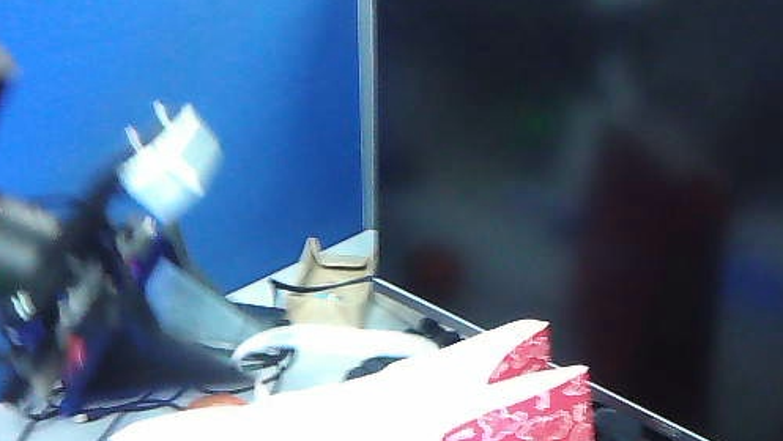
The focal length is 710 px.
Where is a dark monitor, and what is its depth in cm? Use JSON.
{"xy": [701, 161], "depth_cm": 46.8}
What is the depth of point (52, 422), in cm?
71.3
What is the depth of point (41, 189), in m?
0.67
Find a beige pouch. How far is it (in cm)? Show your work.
Position in the image: (337, 306)
Edge pixels: (296, 278), (370, 296)
Size in the image = sqrt((370 - 296)^2 + (296 - 278)^2) = 76 px
True size ≈ 9.5 cm
Distance from the camera = focal length * true size / size in the image = 710 * 9.5 / 76 = 88.8 cm
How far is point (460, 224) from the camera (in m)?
0.61
